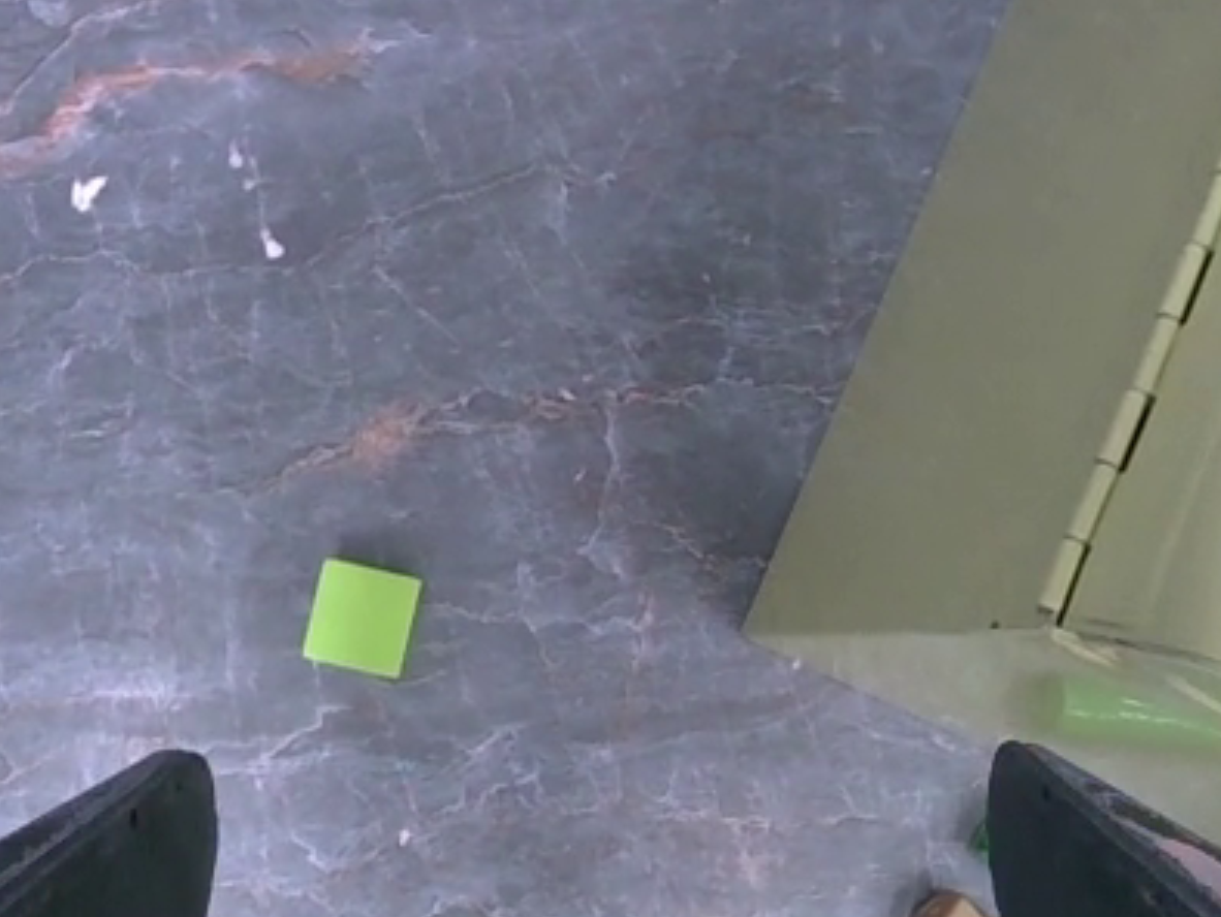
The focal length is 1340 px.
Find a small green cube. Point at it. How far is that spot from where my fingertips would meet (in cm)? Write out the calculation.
Where the fingertips would meet: pixel (595, 781), depth ≈ 14.9 cm
Small green cube: pixel (367, 596), depth ≈ 32.7 cm
Ahead = object depth - fingertip depth = 32.7 - 14.9 = 17.8 cm
Right of the fingertips ≈ -5.8 cm
Down from the fingertips ≈ -2.3 cm
Total distance = sqrt(ahead^2 + right^2 + down^2) = sqrt(17.8^2 + (-5.8)^2 + (-2.3)^2) = 18.9 cm
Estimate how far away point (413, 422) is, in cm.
35.3
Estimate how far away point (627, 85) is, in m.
0.365
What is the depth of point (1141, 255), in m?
0.218
